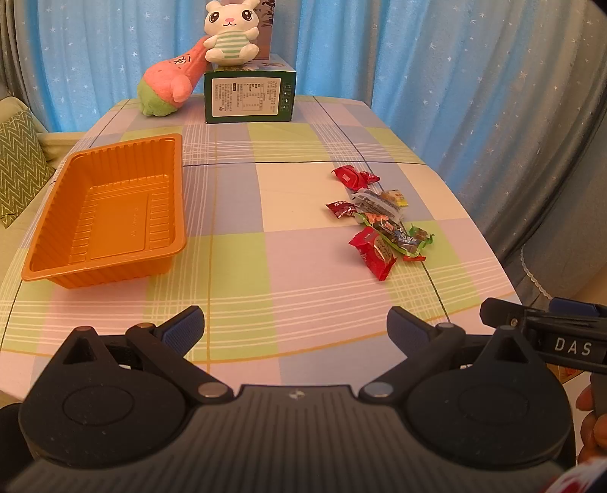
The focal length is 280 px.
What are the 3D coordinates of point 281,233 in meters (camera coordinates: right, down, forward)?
(-0.020, -0.010, 0.387)

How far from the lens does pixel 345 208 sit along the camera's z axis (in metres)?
0.416

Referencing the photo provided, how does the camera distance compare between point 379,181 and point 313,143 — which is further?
point 313,143

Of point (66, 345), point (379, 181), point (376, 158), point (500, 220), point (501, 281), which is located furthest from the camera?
point (500, 220)

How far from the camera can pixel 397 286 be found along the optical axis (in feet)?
1.140

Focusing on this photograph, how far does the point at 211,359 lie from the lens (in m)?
0.257

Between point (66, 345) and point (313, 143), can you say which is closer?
point (66, 345)

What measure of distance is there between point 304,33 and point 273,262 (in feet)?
2.528

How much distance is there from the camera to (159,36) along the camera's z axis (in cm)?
69.6

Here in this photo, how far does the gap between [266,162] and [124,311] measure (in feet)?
1.145

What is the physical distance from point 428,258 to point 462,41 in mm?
809

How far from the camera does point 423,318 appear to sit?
316 millimetres

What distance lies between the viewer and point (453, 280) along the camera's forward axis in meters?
0.364

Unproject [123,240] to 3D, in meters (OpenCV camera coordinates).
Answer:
(-0.238, 0.000, 0.338)

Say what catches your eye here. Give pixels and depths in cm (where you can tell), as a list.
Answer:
- pink-green plush (166, 88): 54.1 cm
- green box (249, 96): 56.6 cm
- green cushion (16, 167)
- orange plastic tray (52, 242): 26.9 cm
- white bunny plush (229, 32): 47.9 cm

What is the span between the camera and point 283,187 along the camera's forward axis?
45.6 centimetres

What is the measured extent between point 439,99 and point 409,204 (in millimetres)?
609

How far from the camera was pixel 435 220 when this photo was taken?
451 millimetres
